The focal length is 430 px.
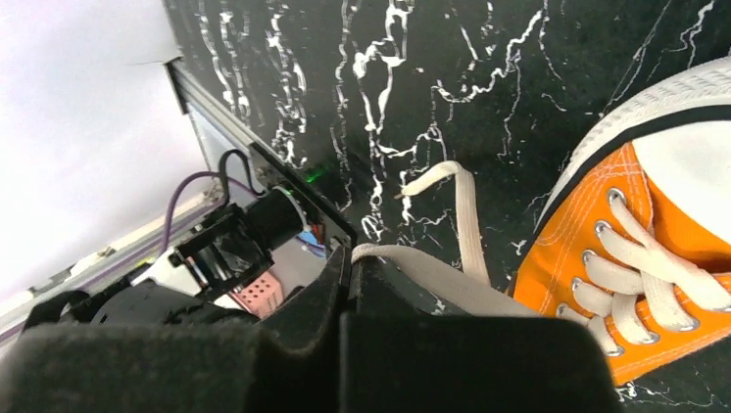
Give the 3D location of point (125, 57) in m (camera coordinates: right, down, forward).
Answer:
(-0.325, -0.203, 0.579)

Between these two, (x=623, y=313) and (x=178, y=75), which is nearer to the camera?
(x=623, y=313)

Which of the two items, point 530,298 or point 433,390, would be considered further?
point 530,298

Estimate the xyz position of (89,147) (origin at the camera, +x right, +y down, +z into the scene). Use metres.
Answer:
(-0.399, -0.086, 0.619)

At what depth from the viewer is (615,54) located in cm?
16.4

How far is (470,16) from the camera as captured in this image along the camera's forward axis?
0.672 feet

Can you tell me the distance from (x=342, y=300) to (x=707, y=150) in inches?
4.51

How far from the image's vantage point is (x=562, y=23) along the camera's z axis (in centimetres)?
17.3

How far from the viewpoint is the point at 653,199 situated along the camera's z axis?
14.1 centimetres

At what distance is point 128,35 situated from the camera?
56.4cm

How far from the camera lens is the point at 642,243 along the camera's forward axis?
149 millimetres

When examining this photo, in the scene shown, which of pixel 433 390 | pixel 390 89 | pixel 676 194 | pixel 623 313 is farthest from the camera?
pixel 390 89

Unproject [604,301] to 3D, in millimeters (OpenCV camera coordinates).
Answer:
(97, 39, 170)

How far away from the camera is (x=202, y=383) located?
1.21 inches

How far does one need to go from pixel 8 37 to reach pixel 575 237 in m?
0.61

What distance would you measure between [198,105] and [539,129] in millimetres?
552

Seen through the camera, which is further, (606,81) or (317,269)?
(317,269)

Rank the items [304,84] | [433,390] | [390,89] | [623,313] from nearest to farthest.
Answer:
[433,390]
[623,313]
[390,89]
[304,84]

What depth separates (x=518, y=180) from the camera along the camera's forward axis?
0.24 meters

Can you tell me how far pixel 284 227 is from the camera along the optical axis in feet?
1.59

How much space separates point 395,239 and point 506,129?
0.603ft

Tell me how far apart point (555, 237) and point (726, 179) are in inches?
3.07

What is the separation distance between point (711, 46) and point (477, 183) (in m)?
0.14
